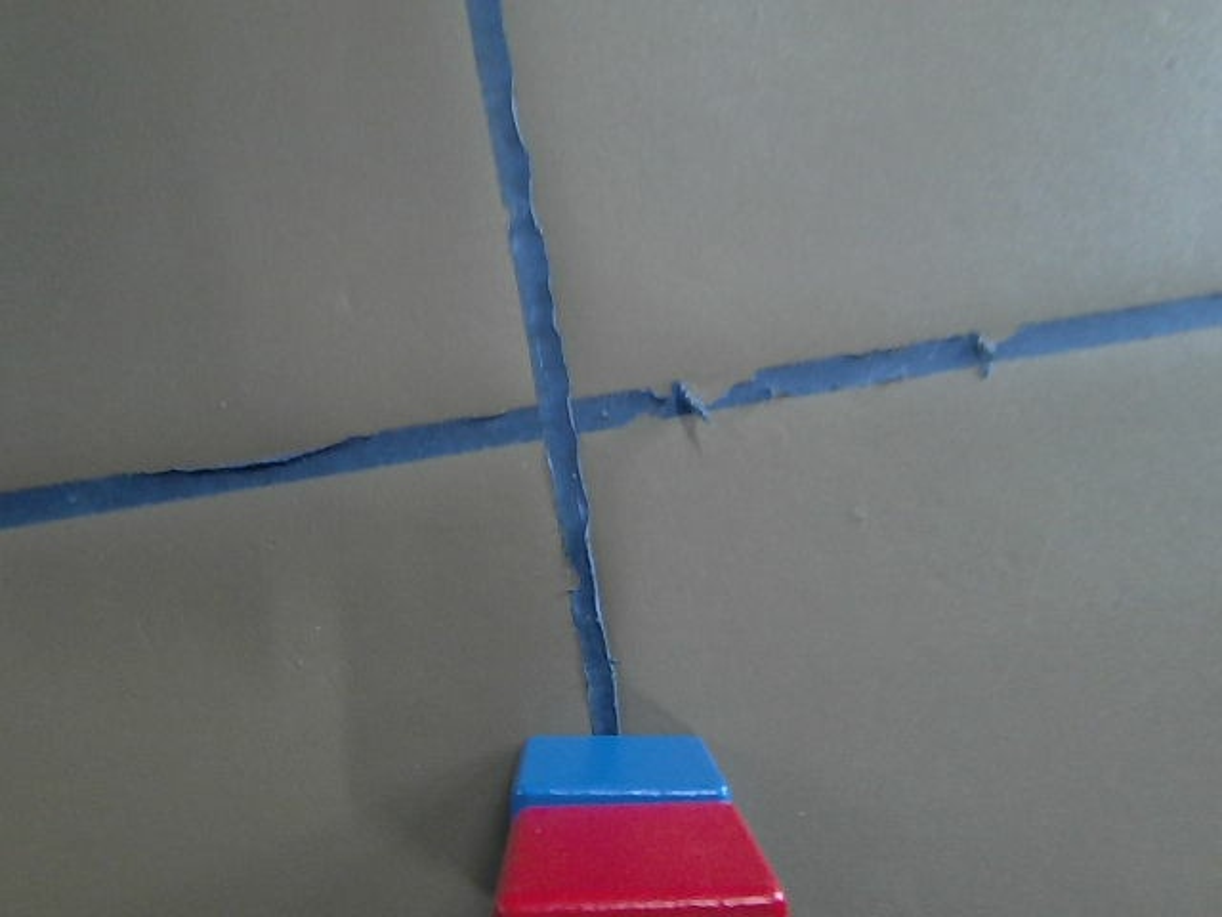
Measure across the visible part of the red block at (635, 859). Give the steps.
Real size ≈ 5.1 cm
Edge pixels: (505, 859), (764, 859)
Size in the image = 764 − 505 = 259 px
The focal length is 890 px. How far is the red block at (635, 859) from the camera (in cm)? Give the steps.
Depth = focal length × real size / size in the image = 890 × 5.1 / 259 = 17.5 cm
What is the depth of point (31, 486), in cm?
24.3
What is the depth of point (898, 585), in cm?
25.5
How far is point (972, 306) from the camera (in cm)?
26.2
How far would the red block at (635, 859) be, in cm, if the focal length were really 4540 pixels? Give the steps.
Depth = focal length × real size / size in the image = 4540 × 5.1 / 259 = 89.4 cm
